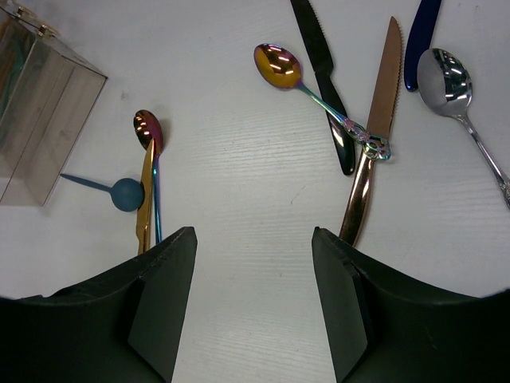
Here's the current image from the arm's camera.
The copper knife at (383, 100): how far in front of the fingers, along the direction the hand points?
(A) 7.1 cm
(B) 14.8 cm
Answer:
(B) 14.8 cm
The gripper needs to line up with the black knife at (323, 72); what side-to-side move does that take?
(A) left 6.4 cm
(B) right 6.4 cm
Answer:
(B) right 6.4 cm
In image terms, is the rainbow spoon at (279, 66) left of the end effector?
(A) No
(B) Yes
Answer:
(A) No
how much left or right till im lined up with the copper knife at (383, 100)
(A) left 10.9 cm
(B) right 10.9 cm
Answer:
(B) right 10.9 cm
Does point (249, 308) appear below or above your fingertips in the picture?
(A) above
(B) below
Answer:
(B) below
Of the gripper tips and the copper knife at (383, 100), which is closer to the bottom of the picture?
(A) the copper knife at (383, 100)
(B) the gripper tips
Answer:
(B) the gripper tips
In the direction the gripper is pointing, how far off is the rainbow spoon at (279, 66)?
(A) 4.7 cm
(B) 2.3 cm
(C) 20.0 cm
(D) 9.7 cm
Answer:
(C) 20.0 cm
